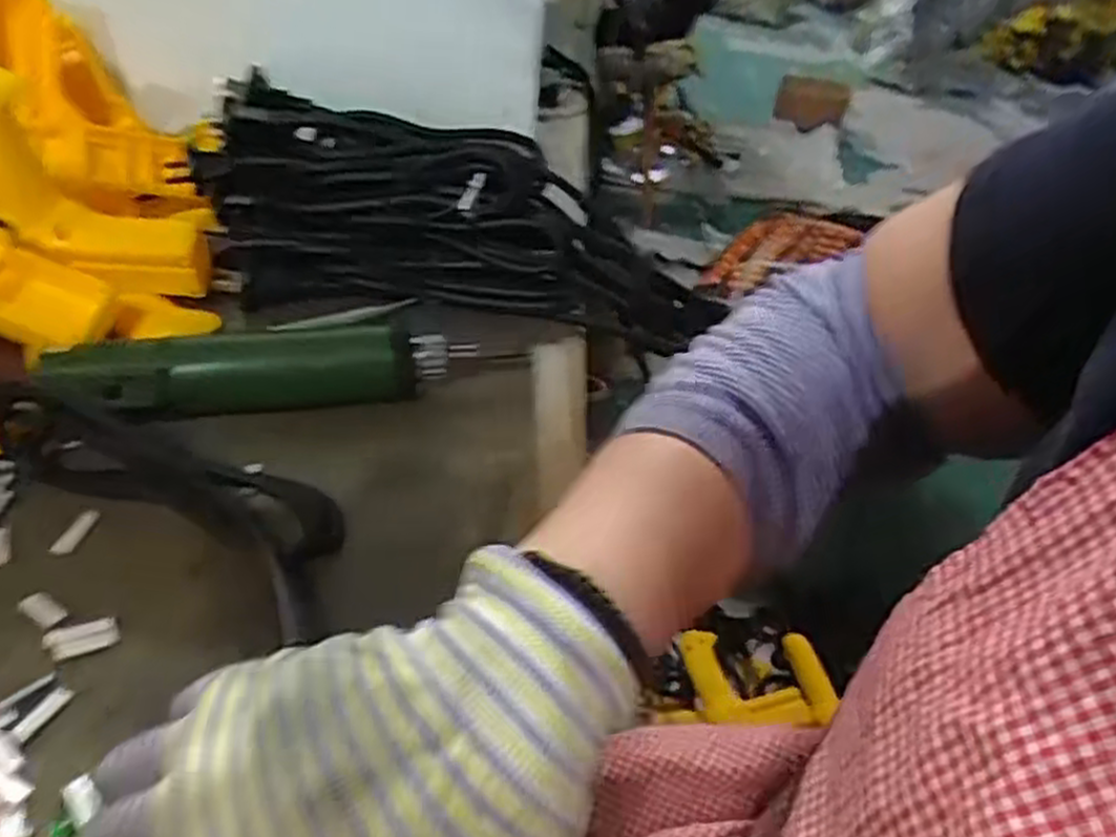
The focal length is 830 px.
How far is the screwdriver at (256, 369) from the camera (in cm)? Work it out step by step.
Edges: (40, 385), (481, 357)
Real size across the view ≈ 23.3 cm
Apparent size = √((481 - 40)² + (385 - 357)²) = 442 px
Depth = focal length · real size / apparent size = 830 · 23.3 / 442 = 43.8 cm
